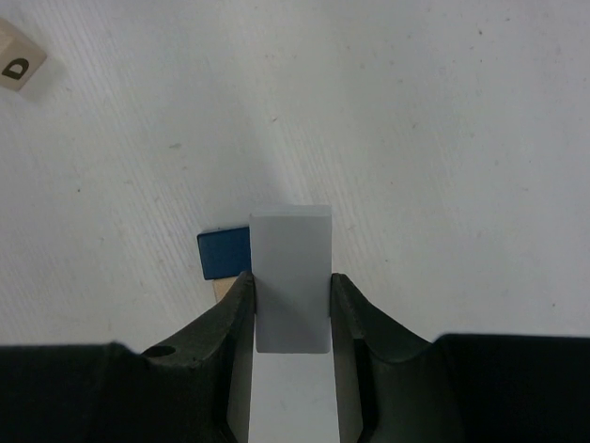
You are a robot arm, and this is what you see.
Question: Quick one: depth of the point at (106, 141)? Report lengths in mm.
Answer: 230

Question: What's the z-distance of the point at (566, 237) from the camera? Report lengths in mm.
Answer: 256

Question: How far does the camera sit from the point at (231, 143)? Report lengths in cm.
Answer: 23.5

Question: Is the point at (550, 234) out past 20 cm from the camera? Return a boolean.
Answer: True

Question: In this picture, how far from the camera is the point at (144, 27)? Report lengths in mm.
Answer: 223

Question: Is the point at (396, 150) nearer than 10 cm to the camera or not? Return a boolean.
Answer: False

